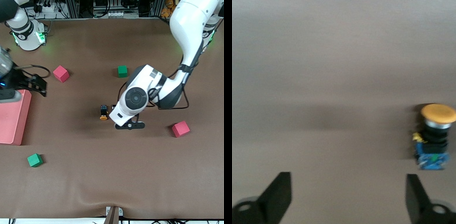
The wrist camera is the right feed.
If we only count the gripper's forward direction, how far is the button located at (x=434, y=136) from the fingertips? 3.7 inches
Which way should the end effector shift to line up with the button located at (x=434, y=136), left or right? right
